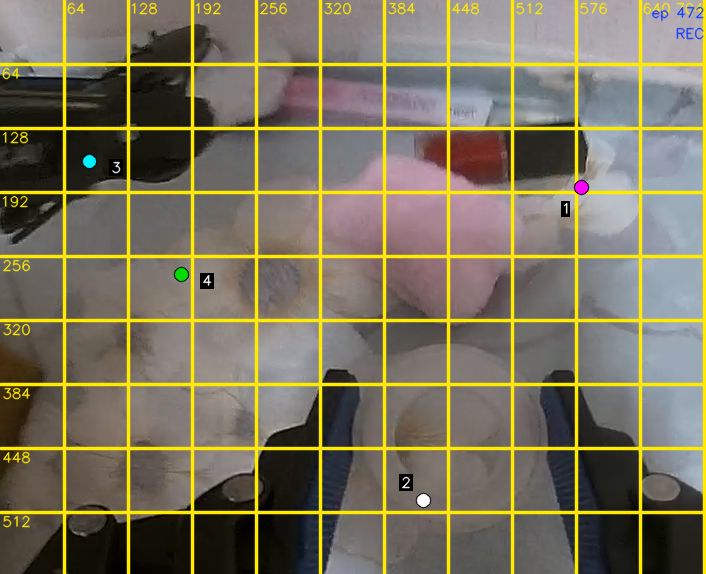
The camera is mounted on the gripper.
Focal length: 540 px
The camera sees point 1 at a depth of 0.221 m.
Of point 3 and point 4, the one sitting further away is point 4.
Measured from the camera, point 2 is 0.112 m away.
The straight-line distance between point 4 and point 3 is 0.126 m.
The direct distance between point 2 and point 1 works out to 0.167 m.
